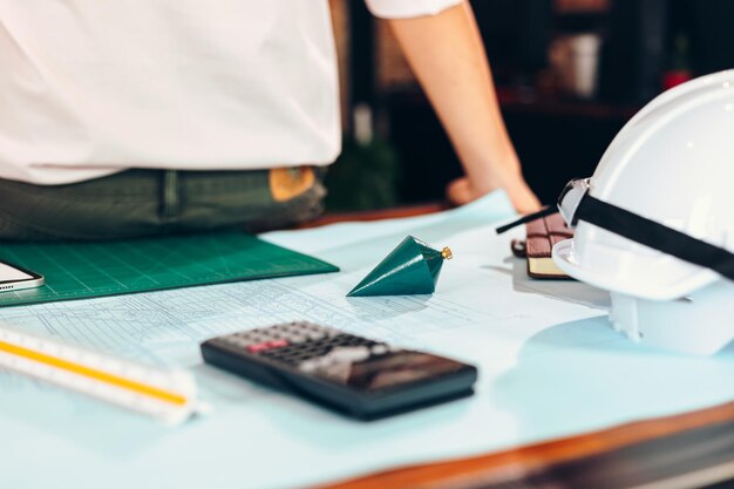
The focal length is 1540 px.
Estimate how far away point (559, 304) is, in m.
1.083
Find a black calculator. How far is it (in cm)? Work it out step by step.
Pixel: (340, 368)
Endpoints: (202, 345), (471, 389)
Span in pixels = √((471 − 202)² + (389 − 345)²) = 273 px
Real span ≈ 15.8 cm
Distance from the camera = focal length × real span / span in pixels = 1540 × 15.8 / 273 = 89.1 cm
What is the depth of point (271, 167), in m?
1.419
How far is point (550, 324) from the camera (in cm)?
103.2
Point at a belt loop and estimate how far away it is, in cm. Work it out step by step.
Pixel: (169, 196)
Endpoints: (169, 222), (170, 170)
Span in pixels = √((170 − 169)² + (222 − 170)²) = 52 px
Real span ≈ 4.6 cm
Distance from the camera = focal length × real span / span in pixels = 1540 × 4.6 / 52 = 136.2 cm
